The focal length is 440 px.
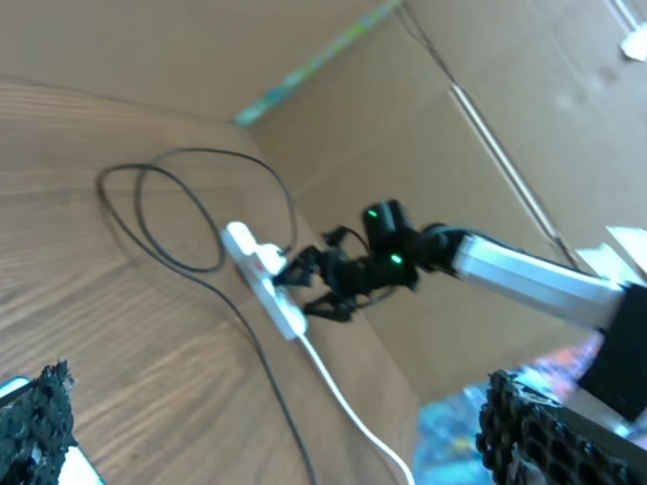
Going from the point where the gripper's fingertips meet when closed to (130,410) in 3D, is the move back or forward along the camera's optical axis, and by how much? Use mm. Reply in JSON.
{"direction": "forward", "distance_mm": 293}

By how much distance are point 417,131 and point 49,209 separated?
0.782 m

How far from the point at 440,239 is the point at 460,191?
0.431m

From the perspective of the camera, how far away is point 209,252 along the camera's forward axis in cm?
64.4

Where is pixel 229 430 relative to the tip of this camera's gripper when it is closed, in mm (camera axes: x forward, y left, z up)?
(389, 96, -178)

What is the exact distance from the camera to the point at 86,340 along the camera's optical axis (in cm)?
38.8

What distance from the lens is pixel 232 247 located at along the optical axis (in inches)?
26.94

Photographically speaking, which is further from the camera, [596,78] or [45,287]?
[596,78]

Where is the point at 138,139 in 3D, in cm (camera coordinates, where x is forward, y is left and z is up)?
(64.1, 28.1, 15.7)

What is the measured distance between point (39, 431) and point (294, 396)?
1.907 feet

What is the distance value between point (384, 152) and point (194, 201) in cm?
50.2

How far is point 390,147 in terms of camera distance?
1.018 m

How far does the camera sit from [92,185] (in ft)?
1.650

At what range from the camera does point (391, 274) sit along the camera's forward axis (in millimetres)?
641

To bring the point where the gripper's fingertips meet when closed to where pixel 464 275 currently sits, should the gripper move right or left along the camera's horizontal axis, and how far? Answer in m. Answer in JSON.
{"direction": "right", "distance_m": 0.194}

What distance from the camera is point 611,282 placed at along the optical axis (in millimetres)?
521

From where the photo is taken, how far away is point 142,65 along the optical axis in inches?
24.47

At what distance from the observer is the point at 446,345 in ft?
3.431

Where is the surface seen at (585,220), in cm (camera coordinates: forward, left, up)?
(94.4, -53.4, 4.5)

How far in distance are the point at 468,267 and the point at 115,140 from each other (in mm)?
511

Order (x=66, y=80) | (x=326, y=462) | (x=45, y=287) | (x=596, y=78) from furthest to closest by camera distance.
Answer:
1. (x=596, y=78)
2. (x=326, y=462)
3. (x=66, y=80)
4. (x=45, y=287)

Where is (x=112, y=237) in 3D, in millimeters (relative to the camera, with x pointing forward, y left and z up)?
(486, 244, 5)

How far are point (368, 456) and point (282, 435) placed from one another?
0.229 metres

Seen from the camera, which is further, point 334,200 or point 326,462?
point 334,200

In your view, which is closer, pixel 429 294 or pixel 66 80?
pixel 66 80

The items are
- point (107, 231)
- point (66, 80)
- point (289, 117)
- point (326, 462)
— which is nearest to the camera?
point (107, 231)

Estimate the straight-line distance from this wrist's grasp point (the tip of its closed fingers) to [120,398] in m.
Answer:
0.358
